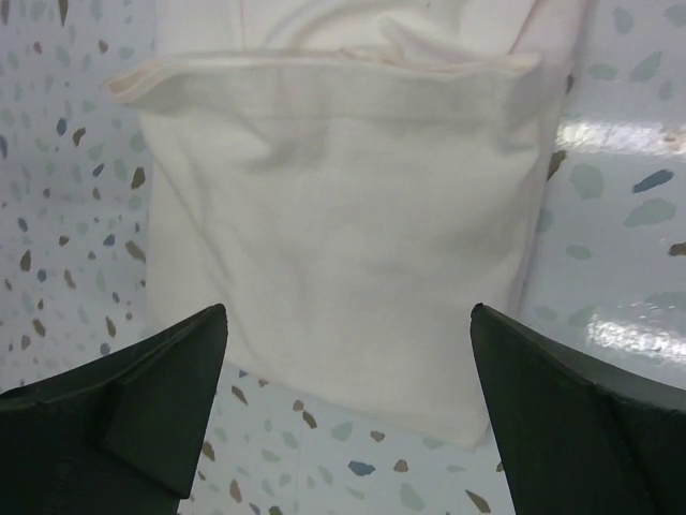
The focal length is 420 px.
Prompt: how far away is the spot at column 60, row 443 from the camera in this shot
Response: 6.4 centimetres.

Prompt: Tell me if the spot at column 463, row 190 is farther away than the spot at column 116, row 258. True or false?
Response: False.

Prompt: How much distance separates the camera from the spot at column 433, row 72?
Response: 20.0 centimetres.

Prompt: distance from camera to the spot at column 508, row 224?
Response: 22.1 centimetres.

